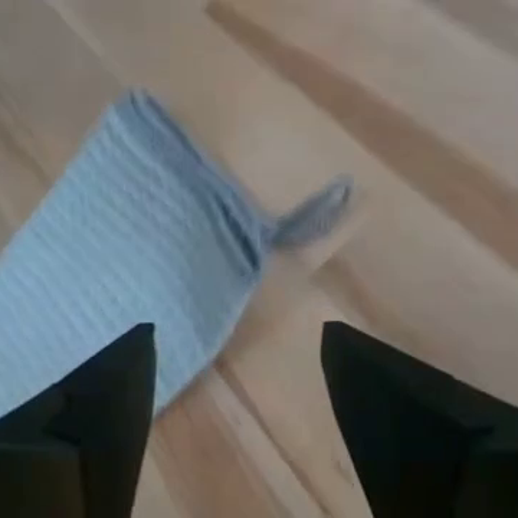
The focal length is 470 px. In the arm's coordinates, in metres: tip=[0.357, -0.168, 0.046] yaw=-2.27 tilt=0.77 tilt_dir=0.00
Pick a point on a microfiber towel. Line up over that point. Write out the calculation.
Microfiber towel: at (143, 243)
Where the gripper would land: (318, 348)
Offset right in the picture ≈ -0.067 m
Offset up in the picture ≈ 0.041 m
Picture right, in the arm's axes = (cos(yaw), sin(yaw)) = (cos(-2.27), sin(-2.27)) = (-0.644, -0.765)
Picture up, in the arm's axes = (-sin(yaw), cos(yaw)) = (0.765, -0.644)
Move = offset right × picture right + offset up × picture up = -0.067 × (-0.644, -0.765) + 0.041 × (0.765, -0.644) = (0.075, 0.025) m
Target = tip + move = (0.357, -0.168) + (0.075, 0.025) = (0.432, -0.143) m
Length of the move = √(0.075² + 0.025²) = 0.079 m
Lined up already (within 0.02 m)? 0.079 ≥ 0.02, so no
